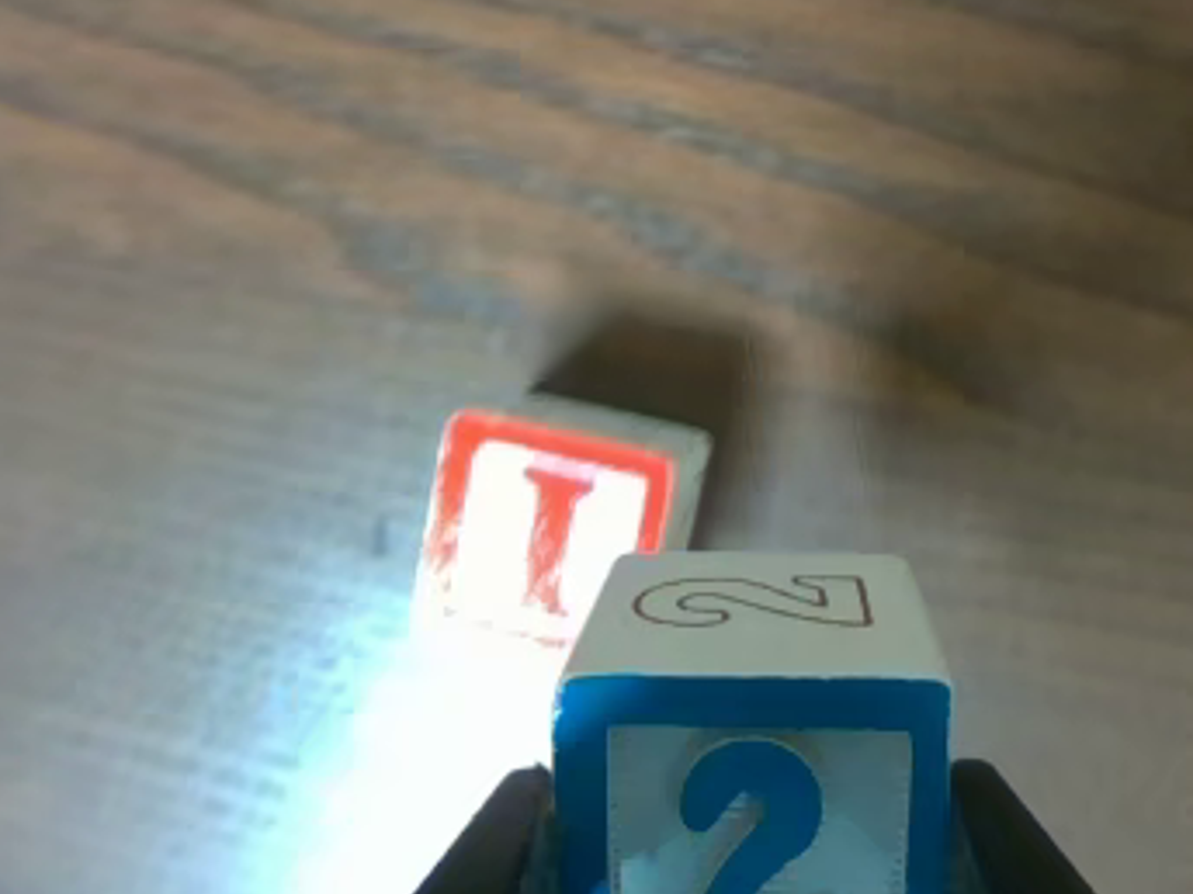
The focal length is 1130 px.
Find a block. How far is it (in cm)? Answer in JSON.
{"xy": [754, 691], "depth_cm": 8.2}
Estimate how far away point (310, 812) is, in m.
0.18
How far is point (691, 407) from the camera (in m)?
0.17
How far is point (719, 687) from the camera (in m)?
0.08
